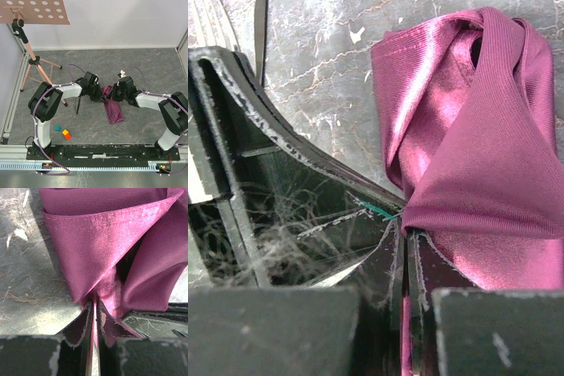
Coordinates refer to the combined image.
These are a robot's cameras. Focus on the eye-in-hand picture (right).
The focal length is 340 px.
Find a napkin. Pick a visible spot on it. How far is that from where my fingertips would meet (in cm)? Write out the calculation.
Where the fingertips would meet: pixel (407, 227), depth ≈ 15.0 cm
Napkin: pixel (488, 156), depth ≈ 12.8 cm
Ahead = object depth - fingertip depth = 12.8 - 15.0 = -2.2 cm
Right of the fingertips ≈ 3.1 cm
Down from the fingertips ≈ -2.9 cm
Straight-line distance = √(ahead² + right² + down²) = √((-2.2)² + 3.1² + (-2.9)²) = 4.8 cm
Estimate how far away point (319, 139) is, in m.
0.224
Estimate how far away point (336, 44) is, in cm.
19.8
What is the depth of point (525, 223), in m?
0.132
